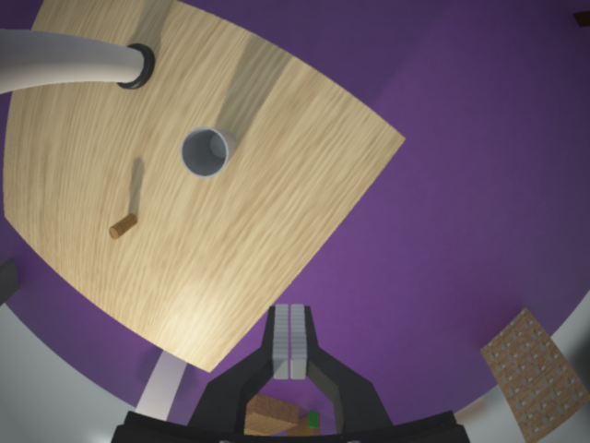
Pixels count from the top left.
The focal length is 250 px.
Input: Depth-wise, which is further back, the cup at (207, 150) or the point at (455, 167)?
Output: the point at (455, 167)
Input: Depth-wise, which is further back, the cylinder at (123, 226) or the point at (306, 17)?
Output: the point at (306, 17)
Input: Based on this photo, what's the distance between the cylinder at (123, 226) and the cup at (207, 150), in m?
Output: 0.234 m
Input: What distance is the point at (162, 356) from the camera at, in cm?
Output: 159.0 cm
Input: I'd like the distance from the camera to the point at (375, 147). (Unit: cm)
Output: 40.1 cm
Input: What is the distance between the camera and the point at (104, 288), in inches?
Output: 22.1 in
